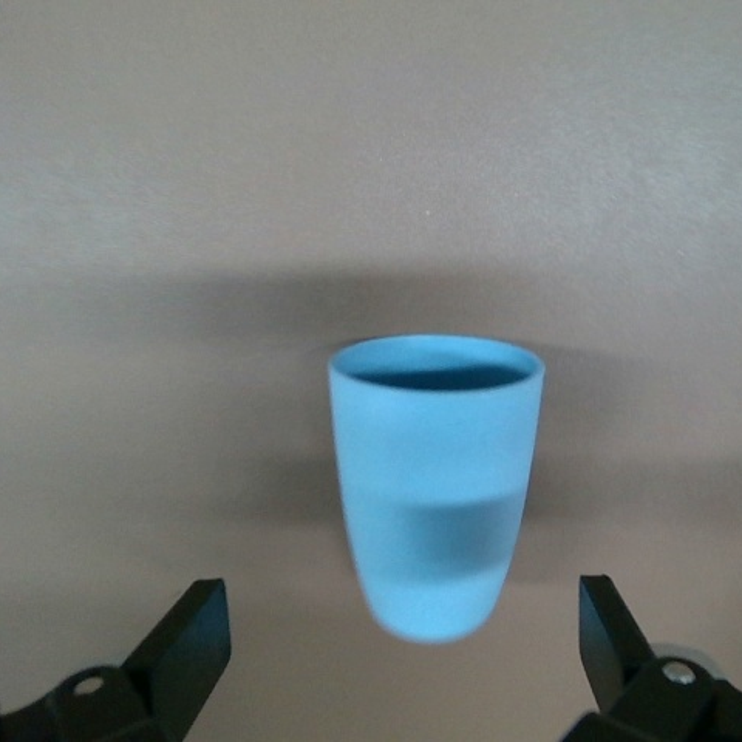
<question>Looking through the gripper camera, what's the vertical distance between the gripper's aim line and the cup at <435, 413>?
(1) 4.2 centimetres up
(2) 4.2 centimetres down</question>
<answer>1</answer>
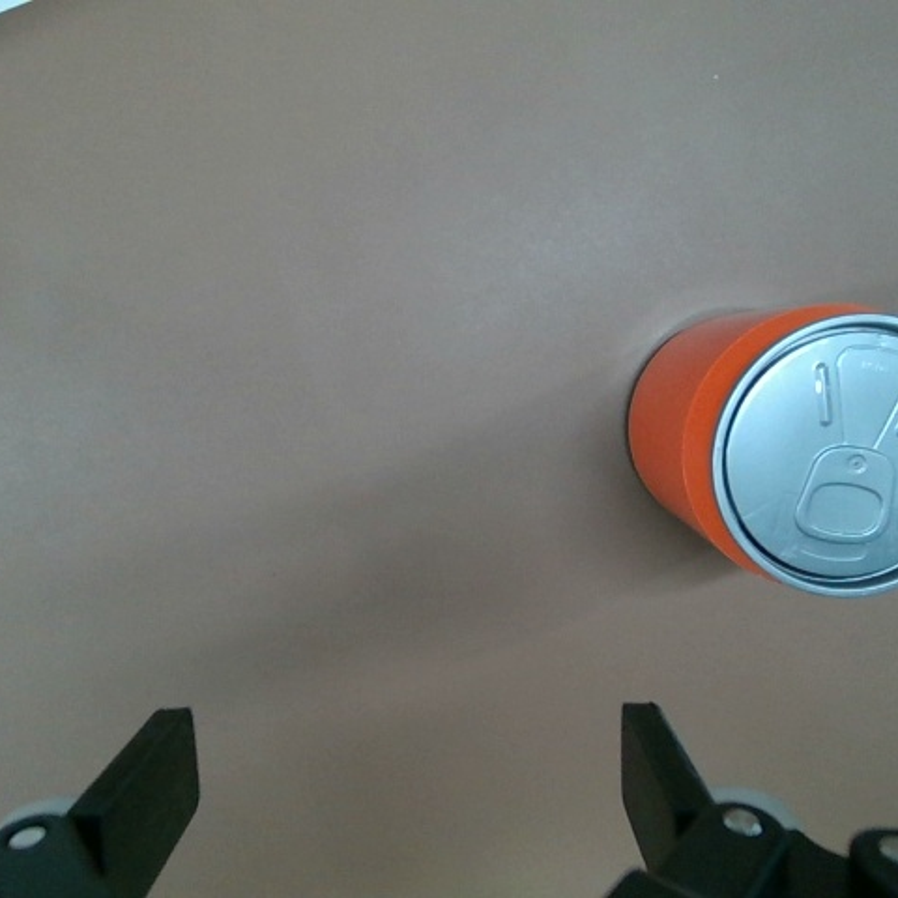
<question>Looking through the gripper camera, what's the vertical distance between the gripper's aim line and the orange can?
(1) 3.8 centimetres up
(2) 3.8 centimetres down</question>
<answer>1</answer>
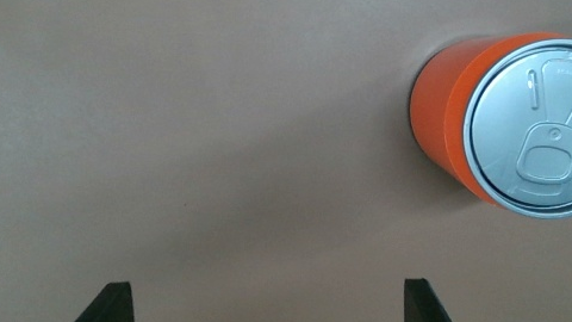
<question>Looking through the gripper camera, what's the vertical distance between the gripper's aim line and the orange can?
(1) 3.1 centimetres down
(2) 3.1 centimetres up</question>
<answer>2</answer>
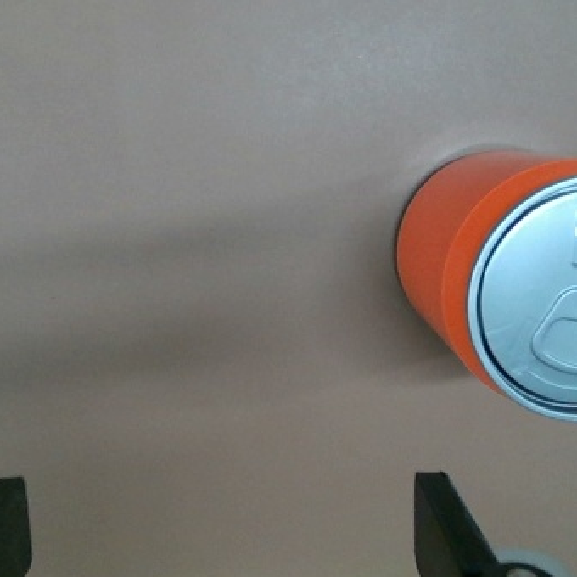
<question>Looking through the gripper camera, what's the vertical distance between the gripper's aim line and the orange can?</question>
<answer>1.1 centimetres up.</answer>
